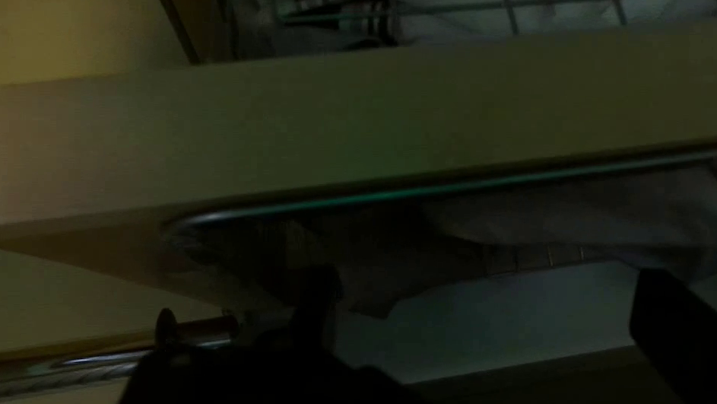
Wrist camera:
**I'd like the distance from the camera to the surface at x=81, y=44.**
0.600 metres.

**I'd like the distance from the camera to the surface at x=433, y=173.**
0.133 metres.

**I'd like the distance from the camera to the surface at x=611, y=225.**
0.240 metres.

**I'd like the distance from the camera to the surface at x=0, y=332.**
0.521 metres.

